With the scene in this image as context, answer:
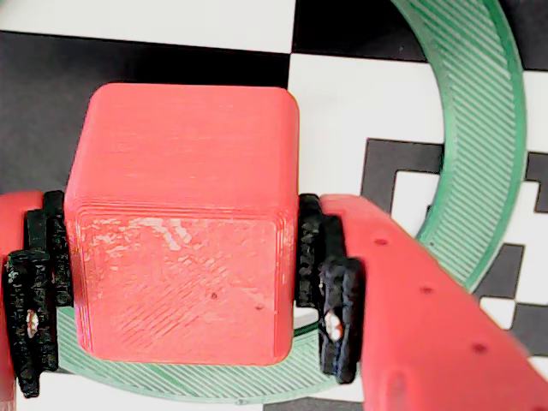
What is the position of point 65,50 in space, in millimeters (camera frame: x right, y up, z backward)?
(-49, 33, -117)

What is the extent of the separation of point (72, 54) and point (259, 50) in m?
0.040

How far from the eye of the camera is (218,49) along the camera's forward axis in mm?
116

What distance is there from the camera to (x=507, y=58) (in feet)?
0.363

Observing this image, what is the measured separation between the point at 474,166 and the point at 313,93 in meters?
0.038

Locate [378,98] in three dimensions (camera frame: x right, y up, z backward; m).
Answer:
(0.018, 0.022, -0.118)

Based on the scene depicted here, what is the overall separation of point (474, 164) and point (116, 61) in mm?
79

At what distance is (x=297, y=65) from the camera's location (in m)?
0.117

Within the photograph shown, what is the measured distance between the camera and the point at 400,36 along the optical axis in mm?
113

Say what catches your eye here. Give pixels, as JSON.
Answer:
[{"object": "red cube", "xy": [184, 223]}]

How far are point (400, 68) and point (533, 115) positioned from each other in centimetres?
3.0

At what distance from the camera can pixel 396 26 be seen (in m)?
0.113

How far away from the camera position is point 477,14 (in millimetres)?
109

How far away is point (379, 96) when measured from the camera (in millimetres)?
118

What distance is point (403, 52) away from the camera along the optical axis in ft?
0.376
